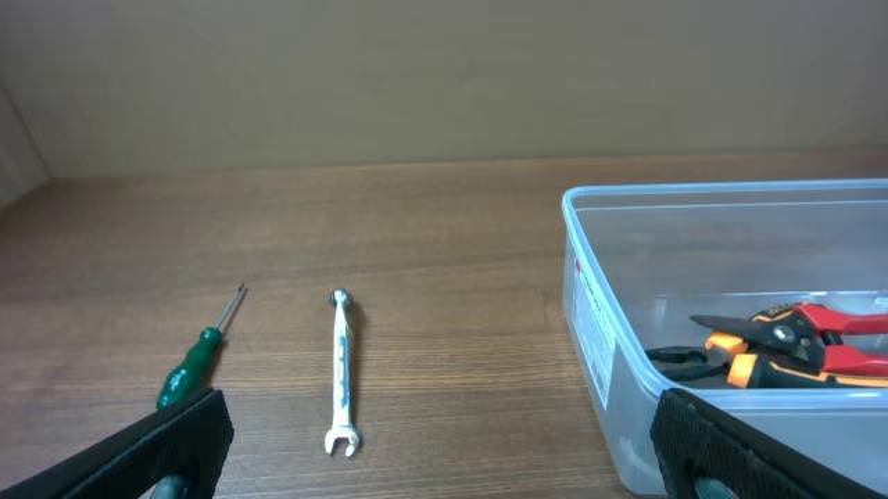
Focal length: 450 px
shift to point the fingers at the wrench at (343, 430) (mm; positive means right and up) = [-61, -144]
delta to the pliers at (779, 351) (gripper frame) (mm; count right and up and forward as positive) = [217, -114, 161]
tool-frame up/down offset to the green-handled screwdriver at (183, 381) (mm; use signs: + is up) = -135
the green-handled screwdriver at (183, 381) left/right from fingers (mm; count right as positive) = -172
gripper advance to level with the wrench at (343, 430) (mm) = 124
